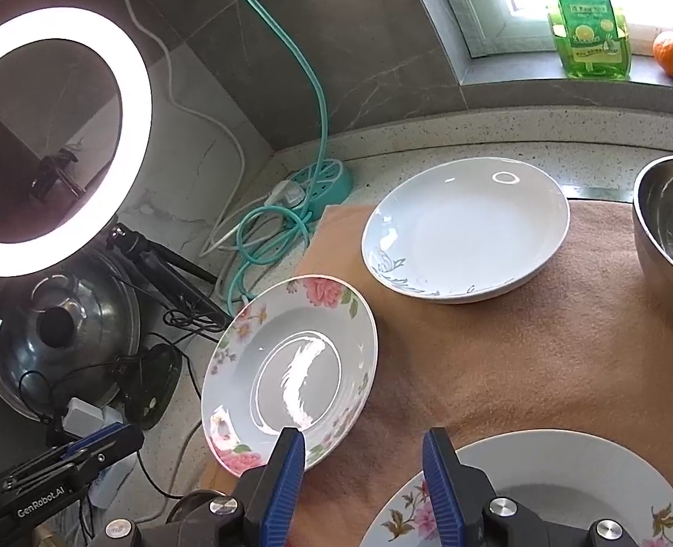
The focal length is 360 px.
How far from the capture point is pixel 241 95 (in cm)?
55.4

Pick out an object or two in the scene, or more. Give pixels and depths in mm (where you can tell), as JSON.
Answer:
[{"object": "tan towel", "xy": [567, 358], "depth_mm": 197}, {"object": "soap bottle", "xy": [587, 11]}, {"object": "smaller floral plate", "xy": [267, 381], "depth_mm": 314}, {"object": "plain white plate", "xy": [464, 229], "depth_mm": 314}]

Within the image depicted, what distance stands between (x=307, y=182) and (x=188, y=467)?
1.351 feet

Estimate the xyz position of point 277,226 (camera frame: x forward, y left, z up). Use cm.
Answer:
(51.2, 8.4, 6.7)

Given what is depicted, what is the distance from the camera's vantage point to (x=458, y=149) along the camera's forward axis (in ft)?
1.504

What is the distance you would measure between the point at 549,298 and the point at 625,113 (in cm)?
28.6

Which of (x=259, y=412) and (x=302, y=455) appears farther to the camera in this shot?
(x=259, y=412)

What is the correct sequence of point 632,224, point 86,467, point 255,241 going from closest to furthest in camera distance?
1. point 86,467
2. point 632,224
3. point 255,241

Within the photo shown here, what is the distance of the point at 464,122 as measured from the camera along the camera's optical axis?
17.04 inches

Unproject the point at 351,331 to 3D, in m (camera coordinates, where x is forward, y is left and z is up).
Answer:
(0.277, -0.012, -0.044)

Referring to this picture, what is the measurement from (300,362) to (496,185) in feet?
0.798

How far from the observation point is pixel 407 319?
0.926 ft

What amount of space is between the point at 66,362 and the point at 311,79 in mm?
536

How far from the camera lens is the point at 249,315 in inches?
13.50

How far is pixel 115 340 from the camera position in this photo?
1.732ft

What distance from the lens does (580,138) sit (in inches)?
14.09

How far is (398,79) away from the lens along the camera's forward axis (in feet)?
1.429

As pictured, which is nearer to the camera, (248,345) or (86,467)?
(86,467)
